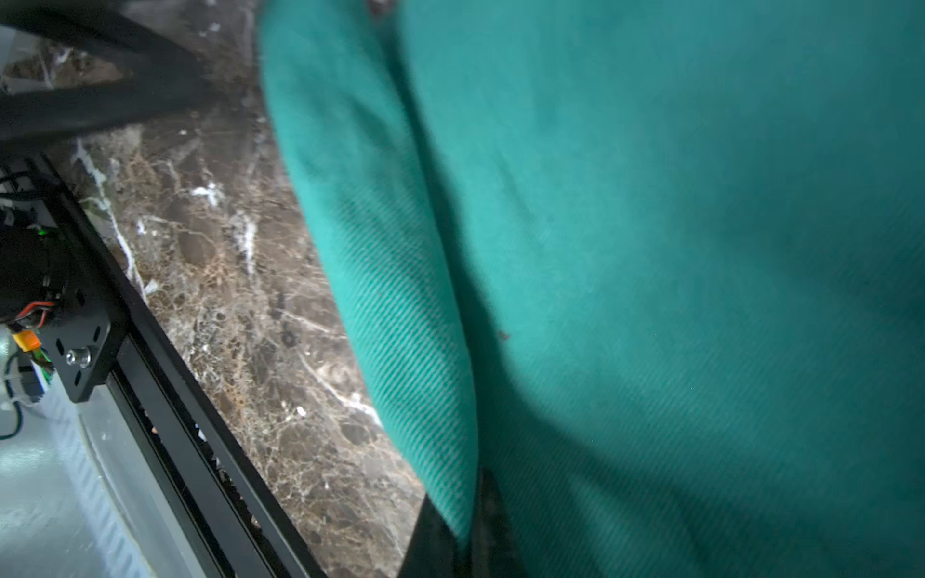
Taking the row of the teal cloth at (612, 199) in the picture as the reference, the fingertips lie below it.
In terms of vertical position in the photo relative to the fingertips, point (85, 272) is further up.
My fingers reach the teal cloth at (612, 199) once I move 4 cm to the right, 7 cm up and 3 cm forward.
